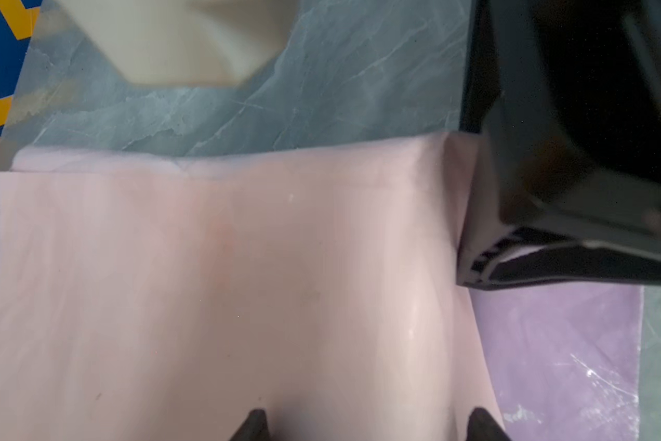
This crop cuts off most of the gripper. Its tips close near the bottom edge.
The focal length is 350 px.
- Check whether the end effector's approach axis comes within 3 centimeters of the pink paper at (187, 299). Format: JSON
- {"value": false}
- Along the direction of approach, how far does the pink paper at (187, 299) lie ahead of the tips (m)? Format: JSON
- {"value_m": 0.027}
